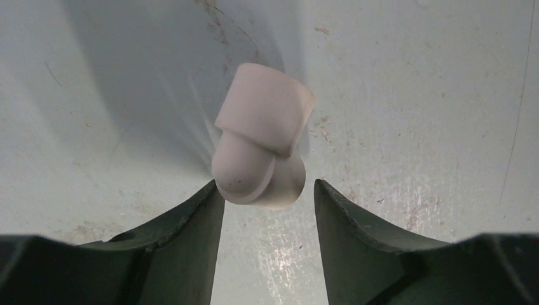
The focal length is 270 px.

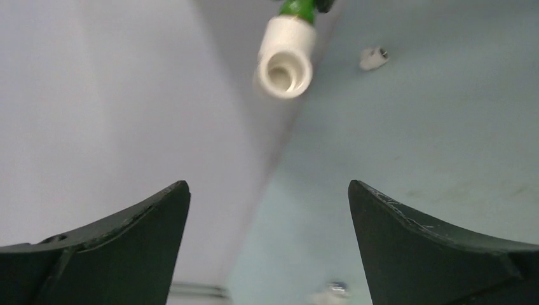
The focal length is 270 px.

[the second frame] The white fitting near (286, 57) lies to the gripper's right.
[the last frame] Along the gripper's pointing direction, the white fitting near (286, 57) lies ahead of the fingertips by 7.9 cm.
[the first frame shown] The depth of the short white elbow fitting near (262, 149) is 12.1 cm.
